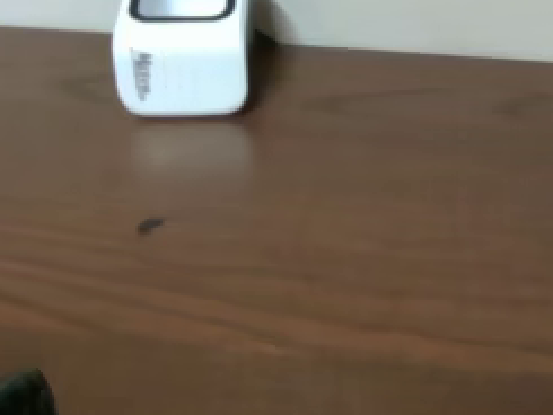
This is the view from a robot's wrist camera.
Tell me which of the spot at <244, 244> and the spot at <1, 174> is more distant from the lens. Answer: The spot at <1, 174>
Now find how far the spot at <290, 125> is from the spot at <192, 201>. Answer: Approx. 10.2 cm
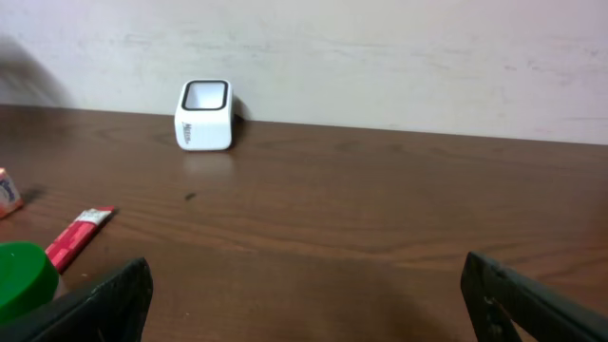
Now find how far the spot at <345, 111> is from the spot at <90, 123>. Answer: Approx. 49.0 cm
